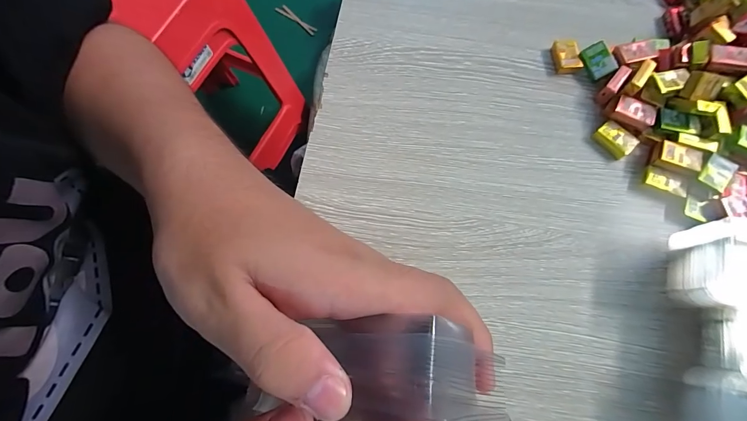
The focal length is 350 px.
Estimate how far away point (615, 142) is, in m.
0.246
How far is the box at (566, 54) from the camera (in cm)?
27.6
